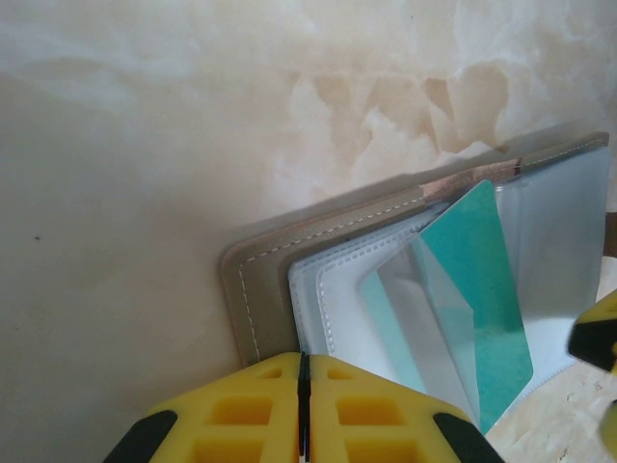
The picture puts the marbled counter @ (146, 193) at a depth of 7.1 centimeters.
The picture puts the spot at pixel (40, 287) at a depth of 6.5 centimeters.
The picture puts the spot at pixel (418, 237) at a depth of 10.2 centimeters.
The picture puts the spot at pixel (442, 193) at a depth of 11.2 centimeters.
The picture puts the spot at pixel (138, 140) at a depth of 6.9 centimeters.
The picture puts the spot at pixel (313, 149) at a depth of 8.9 centimeters.
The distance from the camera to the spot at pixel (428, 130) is 10.7 centimeters.
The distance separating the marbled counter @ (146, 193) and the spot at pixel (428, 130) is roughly 7.8 centimeters.
